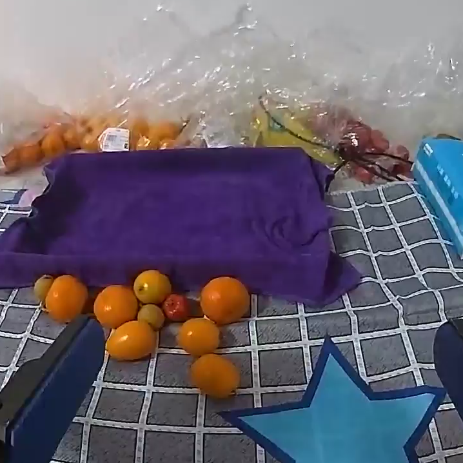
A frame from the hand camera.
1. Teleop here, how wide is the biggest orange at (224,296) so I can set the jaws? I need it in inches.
Approximately 1.6 in.
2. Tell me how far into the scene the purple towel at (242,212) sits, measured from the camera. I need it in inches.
Its depth is about 18.0 in.
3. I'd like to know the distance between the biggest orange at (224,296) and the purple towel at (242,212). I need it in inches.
Around 6.0 in.
